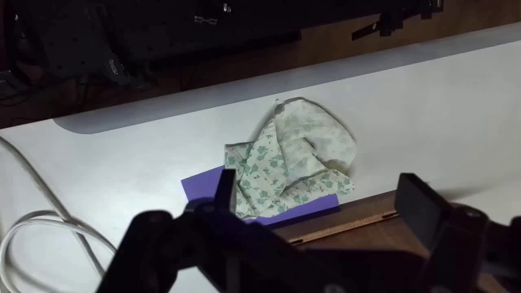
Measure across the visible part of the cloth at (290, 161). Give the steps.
Real span ≈ 17.2 cm
Endpoints: (275, 107), (302, 203)
Span in the image = √((302 − 275)² + (203 − 107)²) = 100 px
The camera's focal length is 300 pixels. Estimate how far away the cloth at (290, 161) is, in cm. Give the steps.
Depth = focal length × real span ÷ span in the image = 300 × 17.2 ÷ 100 = 51.6 cm
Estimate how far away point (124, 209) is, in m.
0.495
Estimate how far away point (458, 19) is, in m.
1.332
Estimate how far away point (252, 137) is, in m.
0.516
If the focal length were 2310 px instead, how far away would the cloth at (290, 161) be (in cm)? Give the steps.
Depth = focal length × real span ÷ span in the image = 2310 × 17.2 ÷ 100 = 397.3 cm
